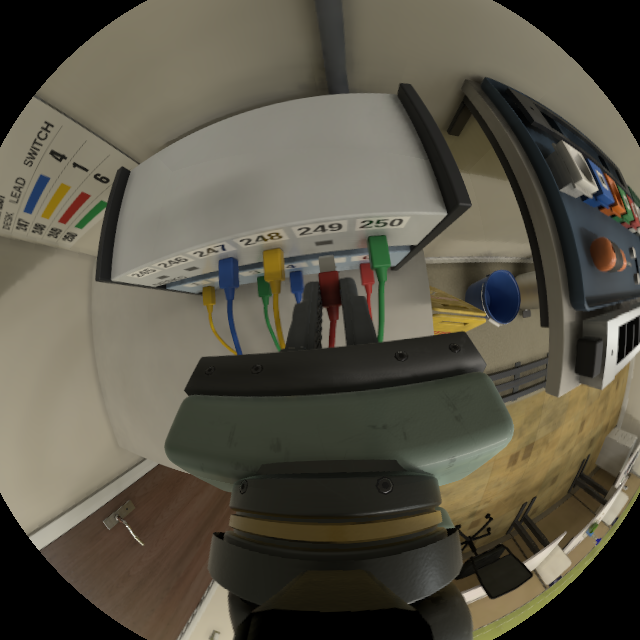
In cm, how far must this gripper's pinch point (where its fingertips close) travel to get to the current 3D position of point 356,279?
16.4

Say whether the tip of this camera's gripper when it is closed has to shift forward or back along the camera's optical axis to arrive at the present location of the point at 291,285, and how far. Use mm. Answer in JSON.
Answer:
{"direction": "forward", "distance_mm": 92}

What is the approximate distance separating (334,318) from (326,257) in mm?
46

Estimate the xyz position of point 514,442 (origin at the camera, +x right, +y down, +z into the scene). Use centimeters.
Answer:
(155.7, 98.1, 106.0)

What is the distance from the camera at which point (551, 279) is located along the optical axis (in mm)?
110

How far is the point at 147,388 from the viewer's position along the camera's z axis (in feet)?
1.193

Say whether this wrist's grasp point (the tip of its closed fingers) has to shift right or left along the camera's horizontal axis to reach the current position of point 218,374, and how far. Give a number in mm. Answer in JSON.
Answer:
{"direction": "left", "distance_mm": 46}

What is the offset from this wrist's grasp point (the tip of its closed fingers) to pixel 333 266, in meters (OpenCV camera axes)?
(0.002, -0.018, -0.005)

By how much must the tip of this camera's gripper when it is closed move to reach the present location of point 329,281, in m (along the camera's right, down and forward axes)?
(-0.001, -0.006, -0.007)

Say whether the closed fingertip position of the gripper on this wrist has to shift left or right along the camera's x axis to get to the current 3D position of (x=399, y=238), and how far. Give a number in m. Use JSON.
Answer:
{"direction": "right", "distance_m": 0.058}

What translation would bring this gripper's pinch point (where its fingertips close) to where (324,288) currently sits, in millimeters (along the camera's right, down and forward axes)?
(-5, -1, -6)

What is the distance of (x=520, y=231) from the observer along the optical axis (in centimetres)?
56.7

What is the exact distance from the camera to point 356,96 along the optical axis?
0.119 metres

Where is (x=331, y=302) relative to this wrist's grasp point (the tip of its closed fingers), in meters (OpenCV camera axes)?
(0.000, 0.009, -0.007)

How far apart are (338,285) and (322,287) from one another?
12 millimetres

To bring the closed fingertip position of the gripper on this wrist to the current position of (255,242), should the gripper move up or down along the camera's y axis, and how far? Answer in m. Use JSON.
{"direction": "up", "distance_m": 0.035}

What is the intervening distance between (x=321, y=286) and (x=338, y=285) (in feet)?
0.040

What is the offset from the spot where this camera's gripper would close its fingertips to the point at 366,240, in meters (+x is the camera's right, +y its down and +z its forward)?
(0.030, -0.044, 0.006)

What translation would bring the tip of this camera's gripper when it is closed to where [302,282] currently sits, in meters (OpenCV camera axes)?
(-0.029, -0.023, 0.093)

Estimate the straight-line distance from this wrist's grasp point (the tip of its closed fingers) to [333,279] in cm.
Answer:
1.0
